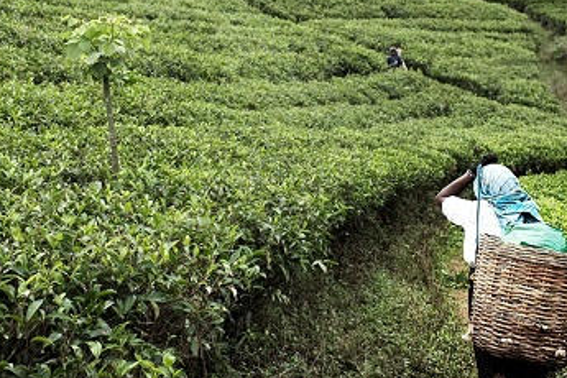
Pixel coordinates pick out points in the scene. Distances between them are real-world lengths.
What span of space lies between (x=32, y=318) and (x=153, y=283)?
3.03 feet

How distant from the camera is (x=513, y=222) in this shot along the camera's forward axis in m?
5.41

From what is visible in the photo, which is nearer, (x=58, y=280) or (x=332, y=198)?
(x=58, y=280)

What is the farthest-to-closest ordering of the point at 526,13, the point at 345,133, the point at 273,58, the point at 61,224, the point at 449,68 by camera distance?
the point at 526,13
the point at 449,68
the point at 273,58
the point at 345,133
the point at 61,224

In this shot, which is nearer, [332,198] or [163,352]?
[163,352]

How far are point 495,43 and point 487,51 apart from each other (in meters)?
0.99

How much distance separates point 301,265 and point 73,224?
2.35 meters

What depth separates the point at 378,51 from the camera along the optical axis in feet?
64.7

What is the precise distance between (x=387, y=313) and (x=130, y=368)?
436cm

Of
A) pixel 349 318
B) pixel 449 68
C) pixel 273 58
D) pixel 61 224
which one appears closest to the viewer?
pixel 61 224

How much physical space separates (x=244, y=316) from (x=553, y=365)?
7.79 feet

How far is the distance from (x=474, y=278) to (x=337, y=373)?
1515 millimetres

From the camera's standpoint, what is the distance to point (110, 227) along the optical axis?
201 inches

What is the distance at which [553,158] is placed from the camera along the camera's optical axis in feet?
46.2

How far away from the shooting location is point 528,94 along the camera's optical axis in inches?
733

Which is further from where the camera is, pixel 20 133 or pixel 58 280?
pixel 20 133

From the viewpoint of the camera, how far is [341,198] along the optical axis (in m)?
8.33

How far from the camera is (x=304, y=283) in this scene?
23.3ft

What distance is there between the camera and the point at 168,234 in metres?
5.26

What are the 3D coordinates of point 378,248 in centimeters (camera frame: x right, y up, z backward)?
(125, -78, -919)

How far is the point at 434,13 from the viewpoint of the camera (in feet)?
83.5

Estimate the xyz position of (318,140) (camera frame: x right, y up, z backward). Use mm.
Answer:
(544, 798, -10913)

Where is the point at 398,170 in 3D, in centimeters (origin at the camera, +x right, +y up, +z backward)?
(171, 30, -1029)
